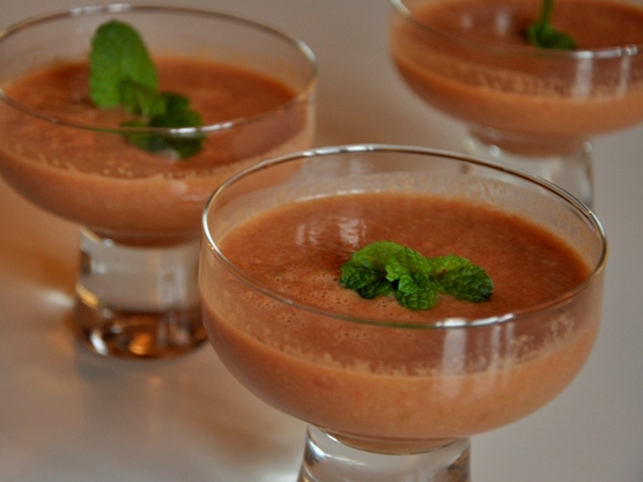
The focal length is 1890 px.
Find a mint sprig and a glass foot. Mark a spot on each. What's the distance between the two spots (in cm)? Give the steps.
Mint sprig: pixel (413, 276), depth: about 43.4 cm
Glass foot: pixel (138, 298), depth: about 54.5 cm
Difference in the image plane: about 7.2 cm
Depth difference = 54.5 - 43.4 = 11.1 cm
Total distance = sqrt(difference in the image plane^2 + depth difference^2) = sqrt(7.2^2 + 11.1^2) = 13.2 cm
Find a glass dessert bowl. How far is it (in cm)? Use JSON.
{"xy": [132, 175], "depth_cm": 50.6}
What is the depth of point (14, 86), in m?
0.555
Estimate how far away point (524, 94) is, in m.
0.574
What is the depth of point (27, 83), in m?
0.558
